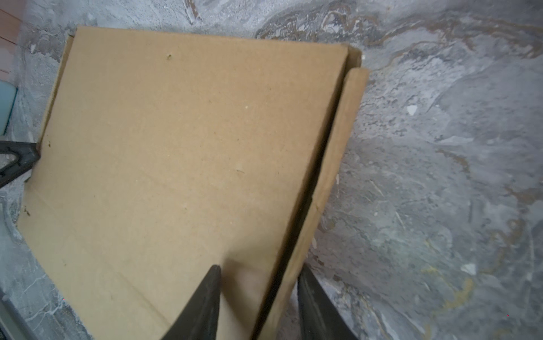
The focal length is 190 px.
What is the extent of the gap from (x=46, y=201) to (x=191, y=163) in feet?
0.613

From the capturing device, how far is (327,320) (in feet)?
0.198

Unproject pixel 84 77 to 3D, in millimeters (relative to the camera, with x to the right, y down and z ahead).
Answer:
(-162, -78, 178)

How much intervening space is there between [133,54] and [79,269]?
0.544ft

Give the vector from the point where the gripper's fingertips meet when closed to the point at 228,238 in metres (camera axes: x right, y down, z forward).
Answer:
(-0.014, -0.016, 0.002)

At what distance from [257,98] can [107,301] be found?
165mm

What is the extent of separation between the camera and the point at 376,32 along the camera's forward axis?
0.129 meters

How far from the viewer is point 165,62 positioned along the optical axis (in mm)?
133

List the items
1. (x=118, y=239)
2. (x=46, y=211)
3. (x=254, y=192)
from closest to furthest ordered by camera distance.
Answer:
(x=254, y=192)
(x=118, y=239)
(x=46, y=211)

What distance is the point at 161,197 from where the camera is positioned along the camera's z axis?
120 millimetres

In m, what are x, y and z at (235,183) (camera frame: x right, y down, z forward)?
(-0.012, 0.008, 0.098)

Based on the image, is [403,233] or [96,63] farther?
[96,63]

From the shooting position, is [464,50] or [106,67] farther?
[106,67]

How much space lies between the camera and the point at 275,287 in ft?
0.288

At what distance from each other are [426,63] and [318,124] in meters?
0.093

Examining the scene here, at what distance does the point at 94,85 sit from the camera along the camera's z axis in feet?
0.556

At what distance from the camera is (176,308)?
0.106 m

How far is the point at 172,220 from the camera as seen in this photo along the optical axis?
4.49 inches

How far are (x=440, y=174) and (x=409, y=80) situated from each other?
0.056 meters

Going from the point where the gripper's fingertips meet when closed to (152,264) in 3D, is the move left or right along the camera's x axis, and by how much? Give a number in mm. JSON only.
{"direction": "left", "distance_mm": 64}

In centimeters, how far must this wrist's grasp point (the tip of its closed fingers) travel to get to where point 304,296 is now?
2.6

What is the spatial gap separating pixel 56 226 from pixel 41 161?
0.249 ft

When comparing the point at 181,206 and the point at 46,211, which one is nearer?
the point at 181,206

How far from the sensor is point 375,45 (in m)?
0.128

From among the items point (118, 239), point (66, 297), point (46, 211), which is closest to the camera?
point (118, 239)

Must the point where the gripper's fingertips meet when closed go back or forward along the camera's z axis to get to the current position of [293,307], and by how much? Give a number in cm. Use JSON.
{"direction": "forward", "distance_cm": 3.7}

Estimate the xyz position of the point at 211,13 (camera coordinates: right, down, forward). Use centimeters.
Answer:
(-4.7, -14.4, 19.2)
